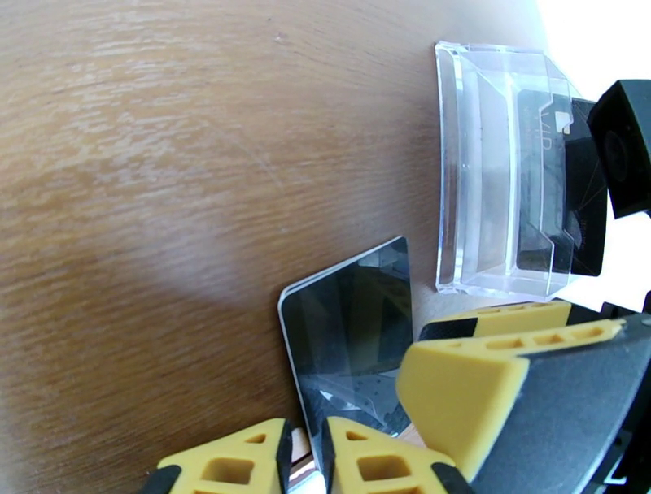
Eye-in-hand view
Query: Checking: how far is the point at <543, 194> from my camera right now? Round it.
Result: 0.12 metres
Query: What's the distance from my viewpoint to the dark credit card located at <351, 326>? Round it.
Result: 0.10 metres
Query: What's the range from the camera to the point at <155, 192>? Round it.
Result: 0.06 metres
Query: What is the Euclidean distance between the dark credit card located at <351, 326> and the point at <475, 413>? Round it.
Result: 0.04 metres
